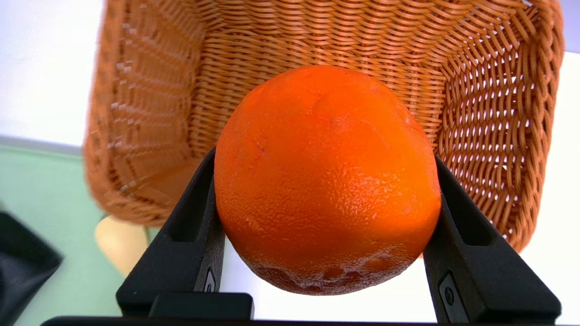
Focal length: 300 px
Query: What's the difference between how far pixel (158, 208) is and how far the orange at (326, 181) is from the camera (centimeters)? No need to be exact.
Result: 11
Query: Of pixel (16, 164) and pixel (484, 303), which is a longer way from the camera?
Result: pixel (16, 164)
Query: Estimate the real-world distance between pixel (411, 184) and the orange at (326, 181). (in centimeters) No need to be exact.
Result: 2
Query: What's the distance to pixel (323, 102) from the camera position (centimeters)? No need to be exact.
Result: 8
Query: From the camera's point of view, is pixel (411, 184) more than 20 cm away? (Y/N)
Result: N
